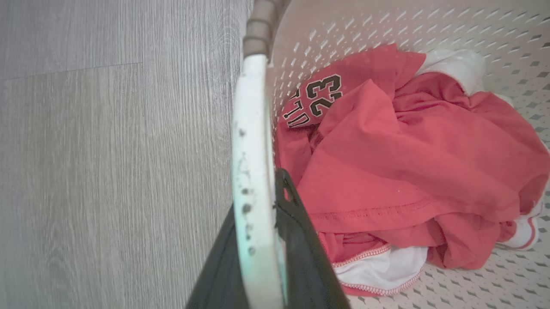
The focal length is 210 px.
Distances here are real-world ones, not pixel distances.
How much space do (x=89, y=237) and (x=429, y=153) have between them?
0.346 metres

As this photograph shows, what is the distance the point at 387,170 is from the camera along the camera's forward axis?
15.0 centimetres

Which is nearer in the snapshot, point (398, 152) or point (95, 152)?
point (398, 152)

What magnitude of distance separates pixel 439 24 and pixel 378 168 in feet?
0.444

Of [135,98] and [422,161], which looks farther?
[135,98]

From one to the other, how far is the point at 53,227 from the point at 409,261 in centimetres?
38.1

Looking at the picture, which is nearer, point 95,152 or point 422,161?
point 422,161

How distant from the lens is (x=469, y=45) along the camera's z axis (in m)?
0.184

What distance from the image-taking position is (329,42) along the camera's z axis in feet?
0.525

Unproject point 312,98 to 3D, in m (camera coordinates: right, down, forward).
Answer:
(0.034, -0.042, 0.181)

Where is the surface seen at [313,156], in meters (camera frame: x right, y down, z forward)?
(0.030, 0.008, 0.160)

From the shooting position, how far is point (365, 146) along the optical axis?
0.143m

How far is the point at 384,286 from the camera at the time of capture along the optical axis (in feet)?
0.550

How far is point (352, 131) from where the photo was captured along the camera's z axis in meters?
0.140

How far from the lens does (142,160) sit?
9.56 inches

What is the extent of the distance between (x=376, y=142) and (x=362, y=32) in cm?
9.1

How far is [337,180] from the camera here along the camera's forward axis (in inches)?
6.11
